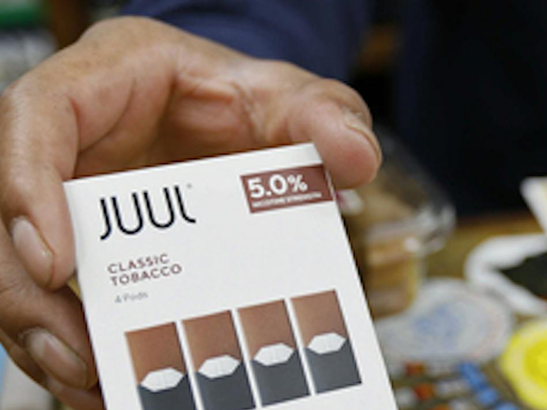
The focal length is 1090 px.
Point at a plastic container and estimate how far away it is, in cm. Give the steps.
Position in the image: (396, 228)
Edge pixels: (386, 315), (403, 147)
Apparent size = √((403 − 386)² + (315 − 147)²) = 169 px
Physical size ≈ 7.5 cm
Depth = focal length × physical size ÷ apparent size = 1090 × 7.5 ÷ 169 = 48.4 cm
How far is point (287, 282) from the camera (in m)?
0.333
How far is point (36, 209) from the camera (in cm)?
32.7
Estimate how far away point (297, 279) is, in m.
0.334
